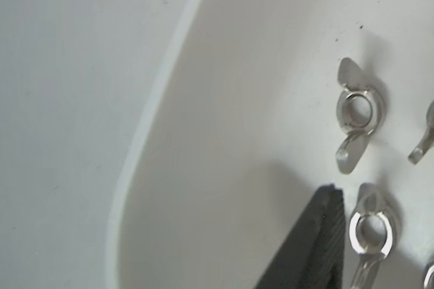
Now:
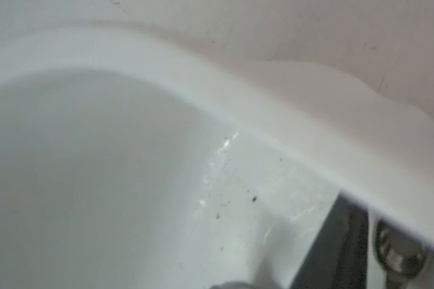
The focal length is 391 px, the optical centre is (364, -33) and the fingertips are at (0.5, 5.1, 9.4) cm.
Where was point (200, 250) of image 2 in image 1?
[324, 62]
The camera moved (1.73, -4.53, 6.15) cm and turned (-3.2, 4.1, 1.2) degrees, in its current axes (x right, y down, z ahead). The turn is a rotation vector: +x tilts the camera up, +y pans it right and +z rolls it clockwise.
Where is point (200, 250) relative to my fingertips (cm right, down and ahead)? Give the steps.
Same point in image 1: (324, 62)
Lens distortion: small
Without the rotation = (324, 62) rotated by (3.2, -4.1, -1.2) degrees = (298, 41)
Disparity in y = 41 - 250 = -209 px
Pixels from centre = 41 - (-33) = 74 px
Depth = (focal length * move down - pixels from centre * move ahead) / disparity = (391 * (-4.53) - 74 * 6.15) / (-209) = (-1771.23 - 455.1) / (-209) = -2226.33 / (-209) = 10.7 cm
Right of the camera ≈ -4.5 cm
Down from the camera ≈ 7.3 cm
Offset = (right, down, depth) - fingertips = (-4.5, 7.3, 10.7) - (0.5, 5.1, 9.4) = (-5.0, 2.2, 1.3) cm
Is that point where the fingertips would close? no
